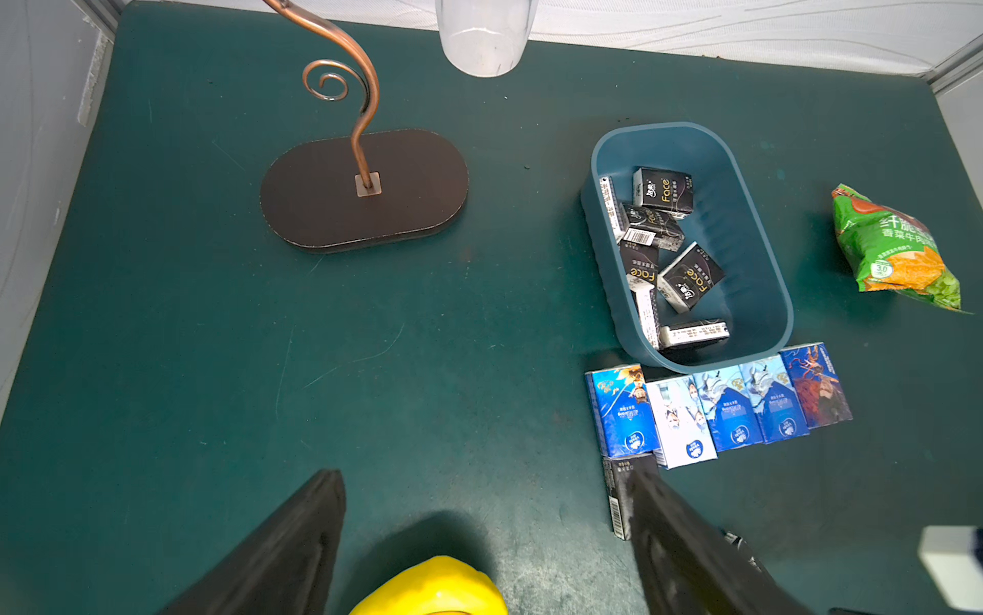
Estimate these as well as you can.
- Which direction in the image, down or up, should the box at (619,393) be moved toward the green-orange snack bag at (889,248)?
= up
- Which way, left or right, should the box at (619,393) be dragged across the image to reach the green-orange snack bag at (889,248)?
= right
- Would the box at (619,393) turn out too wide for fingers spreading to 0.02 meters?
= Yes.
